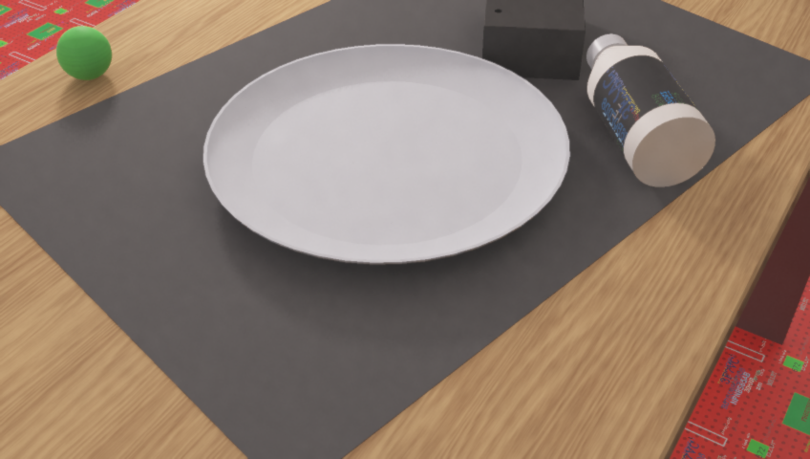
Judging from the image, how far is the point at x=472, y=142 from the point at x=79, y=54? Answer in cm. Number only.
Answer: 30
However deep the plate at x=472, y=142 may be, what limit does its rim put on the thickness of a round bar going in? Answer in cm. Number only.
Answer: 24
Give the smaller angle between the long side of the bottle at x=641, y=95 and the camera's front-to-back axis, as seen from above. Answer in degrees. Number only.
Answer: 10
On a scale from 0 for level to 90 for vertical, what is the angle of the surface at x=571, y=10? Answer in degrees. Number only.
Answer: 0
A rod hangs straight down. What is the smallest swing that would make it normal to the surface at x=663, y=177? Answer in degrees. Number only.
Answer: 90
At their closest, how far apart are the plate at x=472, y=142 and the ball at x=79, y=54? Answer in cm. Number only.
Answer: 11
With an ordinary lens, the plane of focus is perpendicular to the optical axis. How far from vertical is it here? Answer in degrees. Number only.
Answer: 42
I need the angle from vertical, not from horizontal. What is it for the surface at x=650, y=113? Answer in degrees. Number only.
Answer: 59
